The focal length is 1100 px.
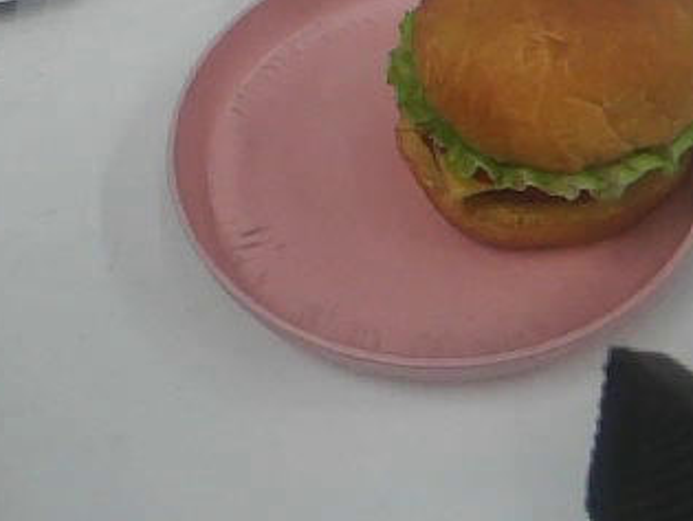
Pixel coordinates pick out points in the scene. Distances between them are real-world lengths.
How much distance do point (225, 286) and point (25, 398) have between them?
0.280 feet

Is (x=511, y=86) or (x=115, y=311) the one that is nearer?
(x=511, y=86)

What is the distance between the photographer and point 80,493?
0.38 meters

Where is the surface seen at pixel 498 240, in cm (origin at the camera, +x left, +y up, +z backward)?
(-5.5, 0.7, -40.3)

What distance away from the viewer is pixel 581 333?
367 mm

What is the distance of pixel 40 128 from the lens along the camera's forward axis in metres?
0.48

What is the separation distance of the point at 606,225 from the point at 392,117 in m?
0.10

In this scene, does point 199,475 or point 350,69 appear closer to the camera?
point 199,475

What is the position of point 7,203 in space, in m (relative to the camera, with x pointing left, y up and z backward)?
(0.142, 0.024, -0.455)

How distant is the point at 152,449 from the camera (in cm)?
38.6

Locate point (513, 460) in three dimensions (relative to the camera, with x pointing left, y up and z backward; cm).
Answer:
(-5.4, -6.4, -36.9)

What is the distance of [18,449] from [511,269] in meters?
0.19

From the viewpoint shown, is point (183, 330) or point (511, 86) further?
point (183, 330)

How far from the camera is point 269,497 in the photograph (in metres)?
0.37

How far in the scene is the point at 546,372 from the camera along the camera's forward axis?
38.5 centimetres

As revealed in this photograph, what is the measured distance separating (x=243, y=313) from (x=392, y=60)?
109mm

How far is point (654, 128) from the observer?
1.188 ft

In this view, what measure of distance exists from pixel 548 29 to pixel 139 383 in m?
0.19

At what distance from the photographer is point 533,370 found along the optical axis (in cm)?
38.6

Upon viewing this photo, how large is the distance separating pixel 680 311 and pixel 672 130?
0.07 m

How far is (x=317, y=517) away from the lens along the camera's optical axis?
366 mm
